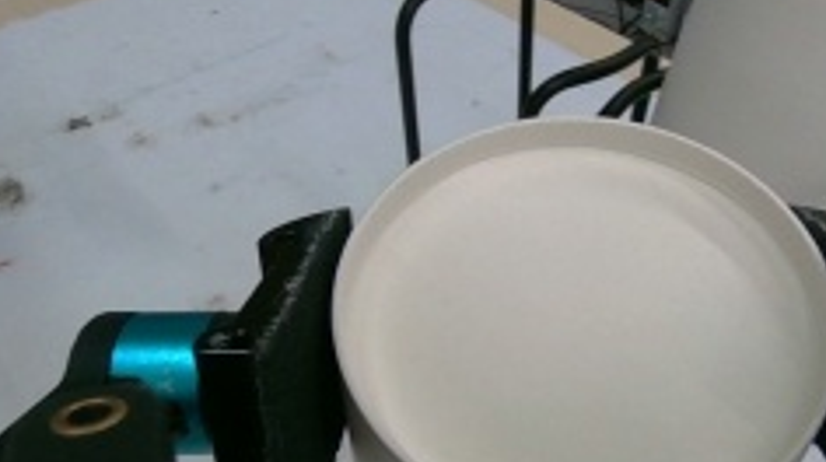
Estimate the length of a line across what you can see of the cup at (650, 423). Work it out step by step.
Physical size ≈ 4.8 cm
Edge pixels: (355, 423), (820, 423)
Size in the image = 820 − 355 = 465 px
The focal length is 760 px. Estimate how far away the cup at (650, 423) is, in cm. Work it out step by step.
Depth = focal length × physical size ÷ size in the image = 760 × 4.8 ÷ 465 = 7.8 cm
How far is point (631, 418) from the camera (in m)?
0.082
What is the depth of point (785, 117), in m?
0.199
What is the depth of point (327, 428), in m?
0.094
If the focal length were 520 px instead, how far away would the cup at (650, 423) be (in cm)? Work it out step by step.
Depth = focal length × physical size ÷ size in the image = 520 × 4.8 ÷ 465 = 5.4 cm
